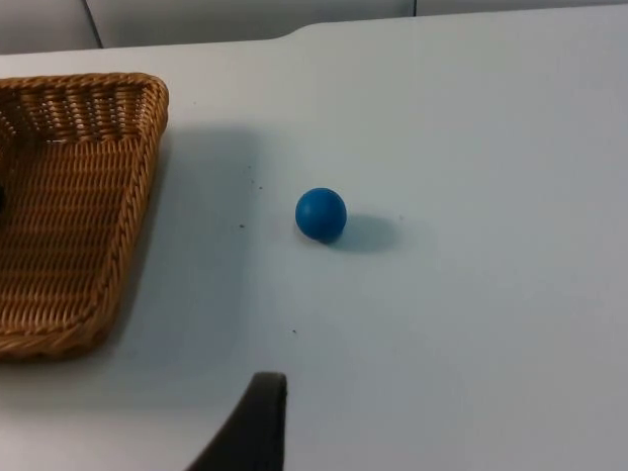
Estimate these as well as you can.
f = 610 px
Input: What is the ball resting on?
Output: On a pale, flat surface
Input: Which one is less deep in the scene, the ball at x=321, y=215 or the spot at pixel x=387, y=170?
Output: the ball at x=321, y=215
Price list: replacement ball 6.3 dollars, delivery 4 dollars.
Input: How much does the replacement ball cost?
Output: The replacement ball costs 6.3 dollars.
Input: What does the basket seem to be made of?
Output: Brown woven wicker
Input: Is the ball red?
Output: No, the ball is blue.
